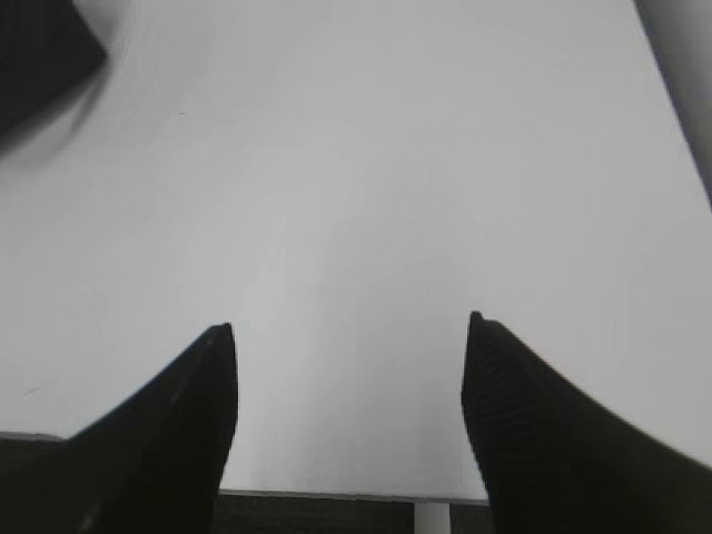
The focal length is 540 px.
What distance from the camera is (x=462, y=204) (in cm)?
42.4

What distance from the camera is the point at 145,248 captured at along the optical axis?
39.1 cm

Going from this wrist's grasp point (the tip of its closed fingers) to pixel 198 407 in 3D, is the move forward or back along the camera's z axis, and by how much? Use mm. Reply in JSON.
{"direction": "back", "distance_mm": 31}

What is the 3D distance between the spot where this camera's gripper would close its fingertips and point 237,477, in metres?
0.224

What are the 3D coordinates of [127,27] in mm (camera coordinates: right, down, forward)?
(-222, -211, 530)

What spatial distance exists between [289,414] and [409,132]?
0.255m

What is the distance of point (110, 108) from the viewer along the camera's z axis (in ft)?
1.537

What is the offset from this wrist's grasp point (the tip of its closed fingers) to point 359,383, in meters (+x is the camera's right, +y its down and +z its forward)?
(0.002, 0.060, 0.220)

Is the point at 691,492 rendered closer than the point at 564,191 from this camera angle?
Yes

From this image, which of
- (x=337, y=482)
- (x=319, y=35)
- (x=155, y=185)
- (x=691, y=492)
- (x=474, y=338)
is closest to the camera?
(x=691, y=492)

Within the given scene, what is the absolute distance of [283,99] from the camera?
1.587 feet

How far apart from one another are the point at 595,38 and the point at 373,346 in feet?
1.324

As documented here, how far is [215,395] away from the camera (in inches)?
3.90

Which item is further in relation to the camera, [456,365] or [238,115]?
[238,115]

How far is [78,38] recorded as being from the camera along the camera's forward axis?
476 mm

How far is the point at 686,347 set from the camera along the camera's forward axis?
36.3 cm

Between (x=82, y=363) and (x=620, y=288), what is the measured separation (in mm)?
361

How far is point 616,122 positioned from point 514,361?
17.71 inches

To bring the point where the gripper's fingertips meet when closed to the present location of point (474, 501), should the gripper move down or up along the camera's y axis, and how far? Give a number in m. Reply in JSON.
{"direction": "down", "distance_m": 0.117}

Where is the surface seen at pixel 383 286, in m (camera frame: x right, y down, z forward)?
(0.017, 0.028, 0.381)

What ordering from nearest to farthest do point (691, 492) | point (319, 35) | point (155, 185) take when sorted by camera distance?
point (691, 492) < point (155, 185) < point (319, 35)

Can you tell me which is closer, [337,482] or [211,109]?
[337,482]

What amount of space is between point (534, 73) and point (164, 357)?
0.406 meters

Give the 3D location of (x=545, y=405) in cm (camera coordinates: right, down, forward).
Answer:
(2.9, 2.4, 8.5)

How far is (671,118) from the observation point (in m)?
0.487

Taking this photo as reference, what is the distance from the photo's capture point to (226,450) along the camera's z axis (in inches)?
4.31

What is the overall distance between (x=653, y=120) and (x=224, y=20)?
41.2 centimetres
